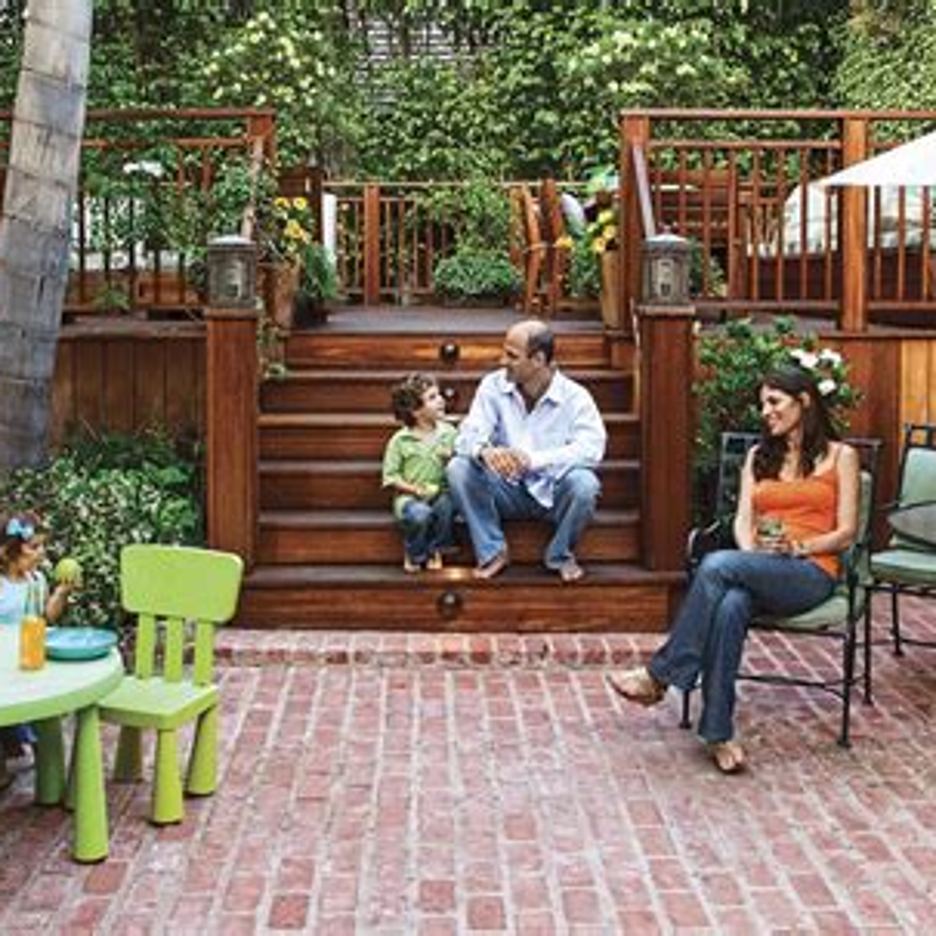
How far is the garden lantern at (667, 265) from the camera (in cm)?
712.5
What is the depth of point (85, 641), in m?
4.582
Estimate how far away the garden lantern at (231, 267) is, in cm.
698.4
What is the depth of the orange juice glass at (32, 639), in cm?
444.9
